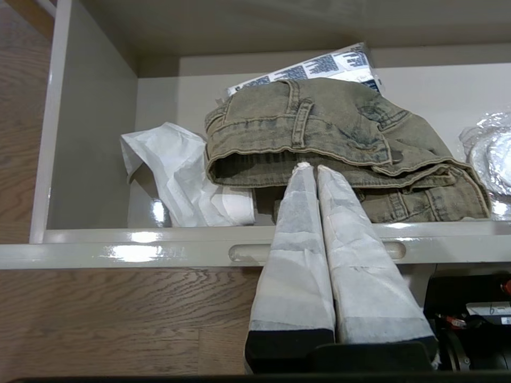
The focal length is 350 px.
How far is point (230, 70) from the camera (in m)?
0.512
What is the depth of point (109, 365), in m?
0.815
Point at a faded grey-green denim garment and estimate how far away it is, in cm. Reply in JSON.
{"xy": [326, 127], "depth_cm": 32.4}
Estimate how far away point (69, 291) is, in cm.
85.7
